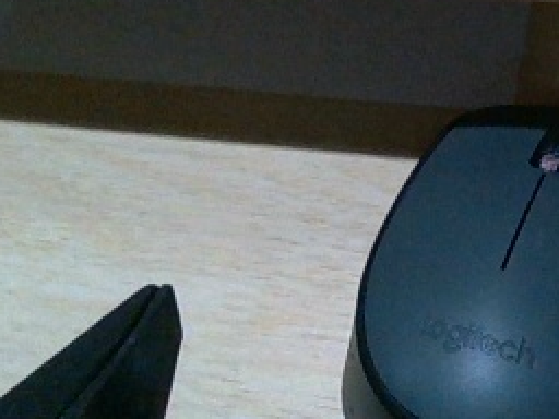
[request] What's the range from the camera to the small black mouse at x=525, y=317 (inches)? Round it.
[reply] 6 inches.
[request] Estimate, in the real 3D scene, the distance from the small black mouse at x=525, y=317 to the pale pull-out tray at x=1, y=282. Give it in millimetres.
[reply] Roughly 132 millimetres.
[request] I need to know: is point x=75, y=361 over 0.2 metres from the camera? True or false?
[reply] false
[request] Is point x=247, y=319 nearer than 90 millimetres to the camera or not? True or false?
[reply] false
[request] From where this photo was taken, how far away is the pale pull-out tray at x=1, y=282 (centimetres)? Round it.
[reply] 23 centimetres or so.
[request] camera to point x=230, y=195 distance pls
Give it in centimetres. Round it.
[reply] 22 centimetres or so.
